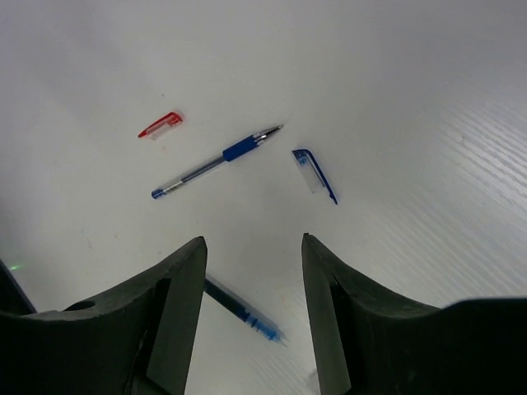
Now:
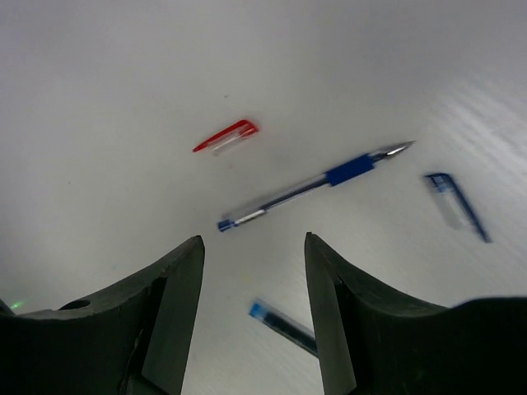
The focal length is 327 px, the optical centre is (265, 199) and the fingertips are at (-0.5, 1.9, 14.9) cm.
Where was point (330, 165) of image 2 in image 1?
[227, 145]
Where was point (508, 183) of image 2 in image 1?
[350, 156]
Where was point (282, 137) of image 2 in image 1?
[197, 125]
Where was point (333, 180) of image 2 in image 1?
[228, 157]
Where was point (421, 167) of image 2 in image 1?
[289, 145]
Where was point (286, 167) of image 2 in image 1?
[199, 148]
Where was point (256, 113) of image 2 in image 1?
[181, 107]
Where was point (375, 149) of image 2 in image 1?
[258, 132]
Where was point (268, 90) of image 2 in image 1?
[190, 90]
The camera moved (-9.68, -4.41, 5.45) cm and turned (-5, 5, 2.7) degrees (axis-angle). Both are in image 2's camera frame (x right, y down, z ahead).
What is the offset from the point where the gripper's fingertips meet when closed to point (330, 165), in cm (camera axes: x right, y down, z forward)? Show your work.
Match in image 1: (227, 145)
Lens distortion: small
Corrected for the turn = (227, 145) rotated by (5, -5, -2.7) degrees = (193, 117)
Parallax in x = 193 − 330 = -137 px
Pixels from centre = 193 − 265 = -72 px
Depth = (focal length × move right − pixels from centre × move ahead) / parallax = (327 × (-9.68) − (-72) × 5.45) / (-137) = (-3165.36 − (-392.4)) / (-137) = -2772.96 / (-137) = 20.2 cm
Right of the camera = (x − centre x) × depth / focal length = (330 − 265) × 20.2 / 327 = 4.0 cm
Down from the camera = (y − centre y) × depth / focal length = (165 − 199) × 20.2 / 327 = -2.1 cm
Offset = (right, down, depth) − fingertips = (4.0, -2.1, 20.2) − (-0.5, 1.9, 14.9) = (4.5, -4.0, 5.3) cm
Between the fingers? no
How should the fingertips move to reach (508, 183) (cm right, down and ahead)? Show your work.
Match in image 1: (350, 156)
Lens distortion: small
Corrected for the turn = (350, 156) rotated by (5, -5, -2.7) degrees = (318, 124)
Parallax in x = 318 − 508 = -190 px
Pixels from centre = 318 − 265 = 53 px
Depth = (focal length × move right − pixels from centre × move ahead) / parallax = (327 × (-9.68) − 53 × 5.45) / (-190) = (-3165.36 − 288.85) / (-190) = -3454.21 / (-190) = 18.2 cm
Right of the camera ≈ 13.8 cm
Down from the camera ≈ -0.9 cm
Offset = (right, down, depth) − fingertips = (13.8, -0.9, 18.2) − (-0.5, 1.9, 14.9) = (14.3, -2.8, 3.3) cm
Between the fingers? no
